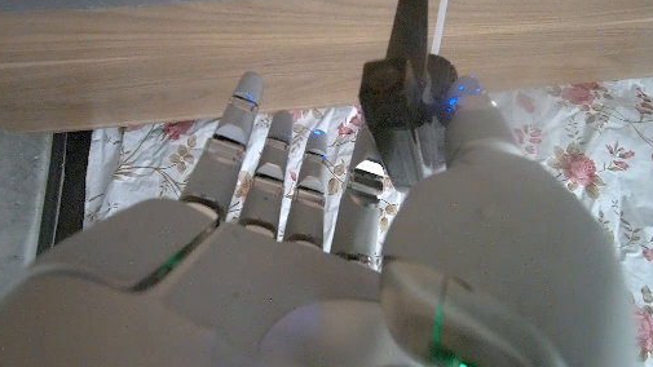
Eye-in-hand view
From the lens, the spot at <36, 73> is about 37.4 cm away.
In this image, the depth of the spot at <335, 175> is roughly 51.8 cm.
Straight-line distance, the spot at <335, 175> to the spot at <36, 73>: 41.9 cm.
